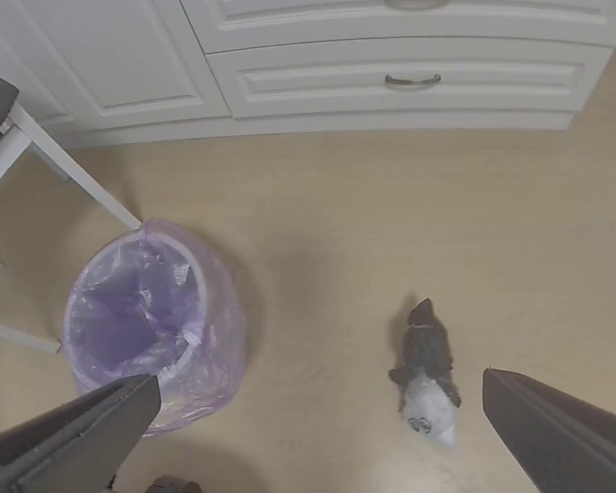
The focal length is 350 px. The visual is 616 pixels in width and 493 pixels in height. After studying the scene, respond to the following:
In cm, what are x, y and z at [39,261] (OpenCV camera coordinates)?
(-70.5, 5.6, 79.7)

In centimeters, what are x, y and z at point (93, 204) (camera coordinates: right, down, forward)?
(-56.4, -9.8, 83.9)

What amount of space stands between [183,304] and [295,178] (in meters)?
0.42

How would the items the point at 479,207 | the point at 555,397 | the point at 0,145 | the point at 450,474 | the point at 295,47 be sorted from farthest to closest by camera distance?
1. the point at 479,207
2. the point at 295,47
3. the point at 450,474
4. the point at 0,145
5. the point at 555,397

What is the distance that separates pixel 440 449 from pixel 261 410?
306 mm

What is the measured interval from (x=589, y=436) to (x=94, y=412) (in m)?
0.10

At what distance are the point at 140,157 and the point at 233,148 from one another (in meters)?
0.27

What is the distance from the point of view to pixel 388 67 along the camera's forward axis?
0.60 m

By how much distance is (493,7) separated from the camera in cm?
45.4

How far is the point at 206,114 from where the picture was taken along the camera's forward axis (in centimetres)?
76.7

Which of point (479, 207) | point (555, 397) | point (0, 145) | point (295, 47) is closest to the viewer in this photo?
point (555, 397)

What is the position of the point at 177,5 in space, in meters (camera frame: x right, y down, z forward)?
(-0.229, -0.410, 0.503)

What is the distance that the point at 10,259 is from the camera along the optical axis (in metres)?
0.82

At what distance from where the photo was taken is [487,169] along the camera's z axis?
0.71 metres

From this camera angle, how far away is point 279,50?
0.59m

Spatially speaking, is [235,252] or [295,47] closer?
[295,47]

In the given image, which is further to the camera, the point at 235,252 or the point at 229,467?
the point at 235,252

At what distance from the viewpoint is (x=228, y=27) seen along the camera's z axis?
54.5cm

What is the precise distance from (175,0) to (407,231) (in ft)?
1.98

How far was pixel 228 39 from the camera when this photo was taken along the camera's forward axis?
1.873 ft

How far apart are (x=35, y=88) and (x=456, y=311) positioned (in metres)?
1.08

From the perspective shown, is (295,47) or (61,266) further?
(61,266)

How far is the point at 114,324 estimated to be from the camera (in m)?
0.49
